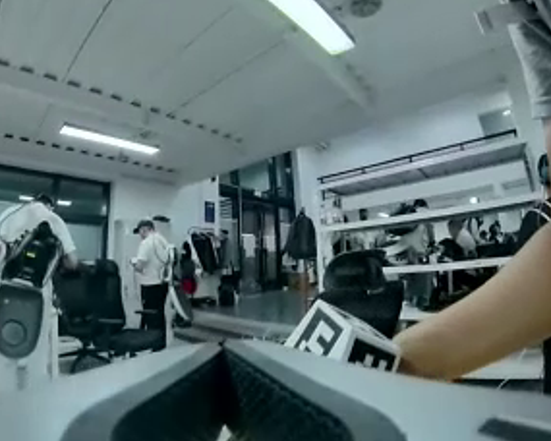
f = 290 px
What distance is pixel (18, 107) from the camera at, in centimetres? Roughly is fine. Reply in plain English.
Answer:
From where the picture was taken, pixel (18, 107) is about 241 centimetres away.
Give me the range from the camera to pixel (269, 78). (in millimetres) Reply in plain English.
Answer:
The estimated depth of pixel (269, 78) from the camera is 2618 millimetres.
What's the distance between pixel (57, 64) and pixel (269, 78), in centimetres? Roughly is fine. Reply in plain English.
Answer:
Measured in 3D, the distance from pixel (57, 64) to pixel (269, 78) is 202 centimetres.
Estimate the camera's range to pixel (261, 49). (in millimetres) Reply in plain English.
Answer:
The z-distance from the camera to pixel (261, 49) is 2218 millimetres.
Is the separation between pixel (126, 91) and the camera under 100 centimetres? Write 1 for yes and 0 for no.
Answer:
0
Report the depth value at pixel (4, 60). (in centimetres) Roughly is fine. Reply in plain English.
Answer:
Pixel (4, 60) has a depth from the camera of 171 centimetres.
